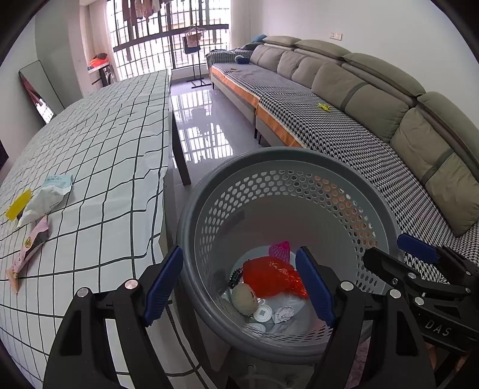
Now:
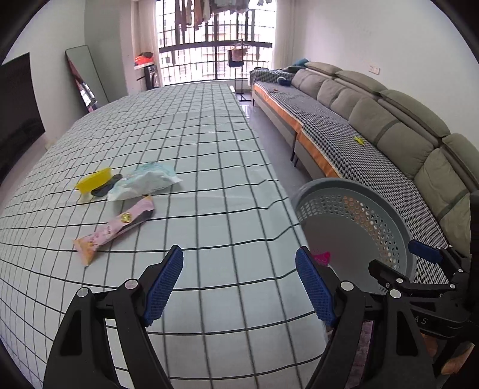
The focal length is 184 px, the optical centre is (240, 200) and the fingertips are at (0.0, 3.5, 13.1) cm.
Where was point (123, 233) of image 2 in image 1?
[31, 258]
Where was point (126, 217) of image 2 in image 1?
[27, 242]
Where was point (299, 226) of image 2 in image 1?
[160, 236]
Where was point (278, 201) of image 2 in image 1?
[152, 198]
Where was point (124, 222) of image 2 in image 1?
[27, 247]
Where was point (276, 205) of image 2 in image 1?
[150, 204]
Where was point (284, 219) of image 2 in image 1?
[149, 226]
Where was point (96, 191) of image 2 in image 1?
[20, 217]
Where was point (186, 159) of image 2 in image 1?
[88, 162]
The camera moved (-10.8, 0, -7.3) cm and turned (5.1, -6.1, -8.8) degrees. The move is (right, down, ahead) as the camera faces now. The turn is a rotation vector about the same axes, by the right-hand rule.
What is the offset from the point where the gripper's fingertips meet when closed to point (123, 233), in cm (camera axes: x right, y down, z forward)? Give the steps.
Same point in image 1: (31, 258)
Lens distortion: too large to triangulate
Depth by eye ≈ 20.0 cm
Right of the camera ≈ -15.1 cm
Down from the camera ≈ 4.3 cm
From the fingertips = (right, down, depth) − fingertips = (-15.1, 4.3, 20.0) − (0.0, 3.5, 13.1) = (-15.1, 0.8, 6.9) cm
Would the fingertips close on that exact spot? no
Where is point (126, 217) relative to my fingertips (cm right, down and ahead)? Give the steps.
Same point in image 1: (27, 242)
Lens distortion: too large to triangulate
Depth by eye ≈ 19.3 cm
Right of the camera ≈ -13.9 cm
Down from the camera ≈ 2.1 cm
From the fingertips = (right, down, depth) − fingertips = (-13.9, 2.1, 19.3) − (0.0, 3.5, 13.1) = (-13.9, -1.4, 6.2) cm
Would the fingertips close on that exact spot? no
